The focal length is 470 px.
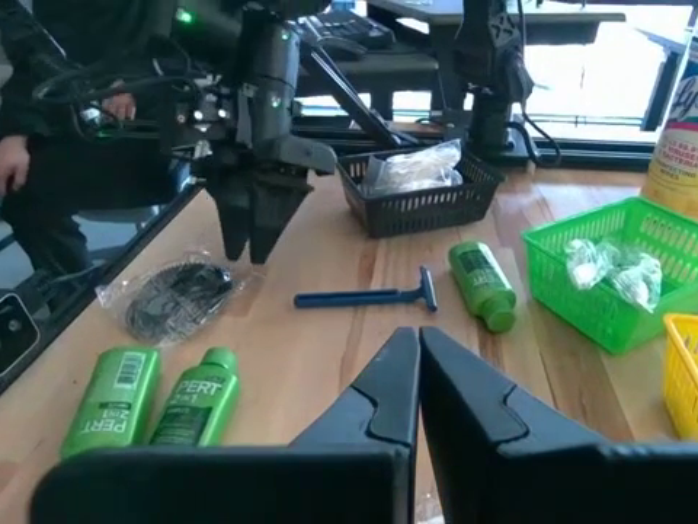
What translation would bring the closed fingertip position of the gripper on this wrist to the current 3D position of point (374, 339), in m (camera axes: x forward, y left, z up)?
(0.246, -0.002, -0.040)

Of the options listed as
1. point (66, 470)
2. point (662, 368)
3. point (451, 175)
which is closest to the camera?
point (66, 470)

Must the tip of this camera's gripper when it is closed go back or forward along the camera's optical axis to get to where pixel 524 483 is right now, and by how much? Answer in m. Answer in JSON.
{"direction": "back", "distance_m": 0.059}

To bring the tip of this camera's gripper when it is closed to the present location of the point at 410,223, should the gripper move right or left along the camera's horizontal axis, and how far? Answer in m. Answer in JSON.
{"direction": "right", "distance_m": 0.046}

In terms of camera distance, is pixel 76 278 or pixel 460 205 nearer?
pixel 76 278

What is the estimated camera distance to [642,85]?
7.842 feet

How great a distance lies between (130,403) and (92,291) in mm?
168

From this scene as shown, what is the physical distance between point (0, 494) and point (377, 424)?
29.3 centimetres

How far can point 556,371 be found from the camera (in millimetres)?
321

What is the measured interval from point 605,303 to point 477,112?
0.388m

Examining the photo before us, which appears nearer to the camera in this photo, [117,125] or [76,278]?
[76,278]

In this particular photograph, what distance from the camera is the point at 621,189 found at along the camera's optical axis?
22.56 inches

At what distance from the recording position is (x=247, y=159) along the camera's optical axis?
0.359m

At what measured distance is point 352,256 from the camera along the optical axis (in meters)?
0.456

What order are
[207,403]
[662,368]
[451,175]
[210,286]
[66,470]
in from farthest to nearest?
1. [451,175]
2. [210,286]
3. [662,368]
4. [207,403]
5. [66,470]

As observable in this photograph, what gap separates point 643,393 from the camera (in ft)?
0.990

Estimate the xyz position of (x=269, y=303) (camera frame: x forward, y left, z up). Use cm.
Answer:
(39.6, 6.5, -3.4)

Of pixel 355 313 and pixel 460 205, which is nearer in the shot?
pixel 355 313

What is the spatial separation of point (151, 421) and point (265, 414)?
6.9cm

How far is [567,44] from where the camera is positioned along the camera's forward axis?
3.377 feet

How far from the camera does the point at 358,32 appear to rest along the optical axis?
1.008 metres

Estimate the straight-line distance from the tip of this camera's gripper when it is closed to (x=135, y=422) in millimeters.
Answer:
230

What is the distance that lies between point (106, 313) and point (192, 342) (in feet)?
0.284

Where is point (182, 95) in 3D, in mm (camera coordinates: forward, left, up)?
(350, 121, 121)

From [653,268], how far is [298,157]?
10.34 inches

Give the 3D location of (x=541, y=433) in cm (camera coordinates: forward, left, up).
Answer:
(5.8, -2.5, -2.2)

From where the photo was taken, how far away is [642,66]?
2342 mm
